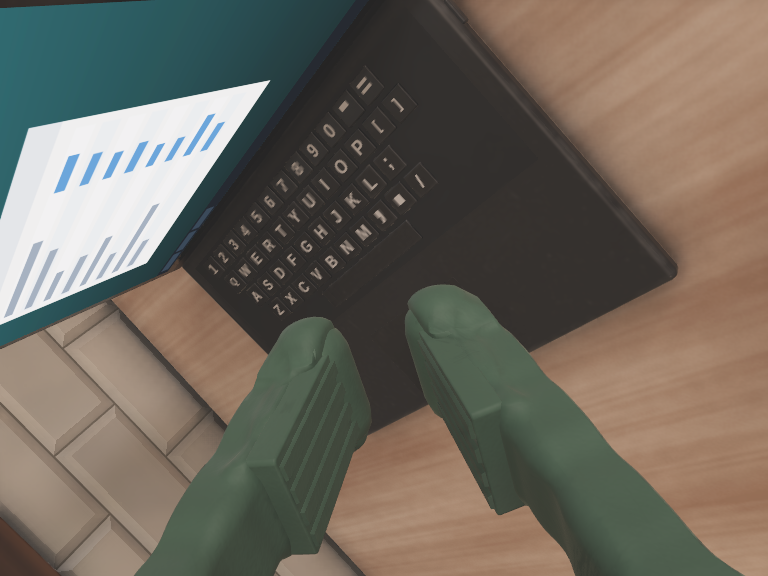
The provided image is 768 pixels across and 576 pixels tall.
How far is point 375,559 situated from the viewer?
2.270ft

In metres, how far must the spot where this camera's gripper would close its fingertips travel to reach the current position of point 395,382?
0.37

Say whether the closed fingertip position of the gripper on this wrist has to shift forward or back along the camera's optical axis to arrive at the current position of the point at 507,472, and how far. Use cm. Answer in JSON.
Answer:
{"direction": "back", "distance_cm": 3.6}

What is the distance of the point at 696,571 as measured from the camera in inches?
2.50

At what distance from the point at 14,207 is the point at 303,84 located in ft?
0.55

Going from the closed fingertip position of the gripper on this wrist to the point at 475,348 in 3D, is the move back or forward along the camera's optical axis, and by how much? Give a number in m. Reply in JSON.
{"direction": "back", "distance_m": 0.026}

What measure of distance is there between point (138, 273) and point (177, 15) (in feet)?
0.93

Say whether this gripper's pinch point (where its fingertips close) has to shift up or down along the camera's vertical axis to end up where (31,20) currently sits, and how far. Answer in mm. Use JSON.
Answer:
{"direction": "up", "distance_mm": 96}

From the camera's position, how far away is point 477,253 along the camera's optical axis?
15.58 inches

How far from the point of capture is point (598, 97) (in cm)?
32.8

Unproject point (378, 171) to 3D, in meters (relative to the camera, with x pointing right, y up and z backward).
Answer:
(-0.004, 0.074, -0.396)

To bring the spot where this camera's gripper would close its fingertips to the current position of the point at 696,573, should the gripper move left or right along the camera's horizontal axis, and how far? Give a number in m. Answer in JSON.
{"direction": "right", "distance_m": 0.031}

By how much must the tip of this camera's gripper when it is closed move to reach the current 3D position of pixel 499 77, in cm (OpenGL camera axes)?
(6.1, 12.8, -19.6)

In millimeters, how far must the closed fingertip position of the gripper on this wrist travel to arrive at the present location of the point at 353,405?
13

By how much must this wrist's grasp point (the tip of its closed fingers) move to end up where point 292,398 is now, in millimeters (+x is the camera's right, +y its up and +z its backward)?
(-17, -4, 24)

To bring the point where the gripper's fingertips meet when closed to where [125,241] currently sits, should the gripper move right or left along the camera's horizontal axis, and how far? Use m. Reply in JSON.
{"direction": "left", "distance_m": 0.167}

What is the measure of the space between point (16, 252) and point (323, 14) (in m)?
0.20

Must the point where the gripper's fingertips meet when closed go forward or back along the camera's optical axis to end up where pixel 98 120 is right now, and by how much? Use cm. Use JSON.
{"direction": "forward", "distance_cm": 12.3}

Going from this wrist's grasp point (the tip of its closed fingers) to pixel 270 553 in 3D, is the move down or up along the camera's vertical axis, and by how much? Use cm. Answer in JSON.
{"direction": "down", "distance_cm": 2.7}

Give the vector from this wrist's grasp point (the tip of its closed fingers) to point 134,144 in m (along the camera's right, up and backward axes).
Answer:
(-0.119, 0.084, -0.160)
